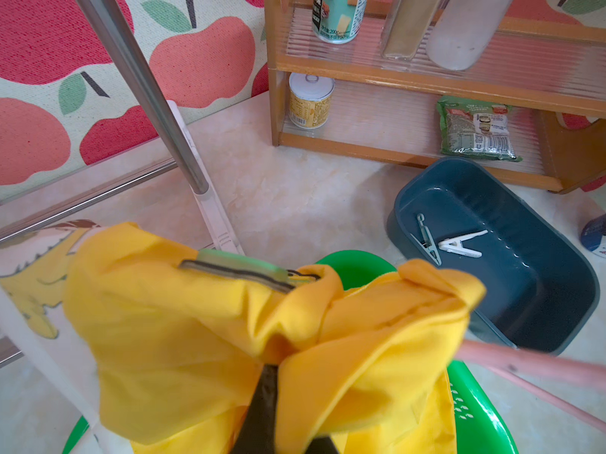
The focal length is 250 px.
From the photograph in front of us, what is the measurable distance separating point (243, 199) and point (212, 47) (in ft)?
0.790

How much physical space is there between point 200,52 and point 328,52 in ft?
0.721

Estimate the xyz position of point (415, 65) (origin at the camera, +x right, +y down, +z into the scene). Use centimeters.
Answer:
(14.0, -19.2, 33.0)

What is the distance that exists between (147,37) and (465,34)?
413 millimetres

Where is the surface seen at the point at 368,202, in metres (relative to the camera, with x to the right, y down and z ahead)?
(0.105, -0.038, 0.430)

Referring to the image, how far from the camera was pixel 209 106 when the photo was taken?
48.2 centimetres

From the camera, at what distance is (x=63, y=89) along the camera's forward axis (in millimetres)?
333

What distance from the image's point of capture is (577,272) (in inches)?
14.21

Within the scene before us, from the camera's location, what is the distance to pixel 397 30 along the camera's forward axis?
302 mm

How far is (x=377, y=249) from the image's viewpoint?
404 millimetres

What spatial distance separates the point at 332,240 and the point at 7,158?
521 millimetres

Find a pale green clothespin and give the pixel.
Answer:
(239, 269)

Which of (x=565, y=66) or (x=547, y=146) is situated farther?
(x=547, y=146)

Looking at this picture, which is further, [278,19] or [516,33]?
[516,33]

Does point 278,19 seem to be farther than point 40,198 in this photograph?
No

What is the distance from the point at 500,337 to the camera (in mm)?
315

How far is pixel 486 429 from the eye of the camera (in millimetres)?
253

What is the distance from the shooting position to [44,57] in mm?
298
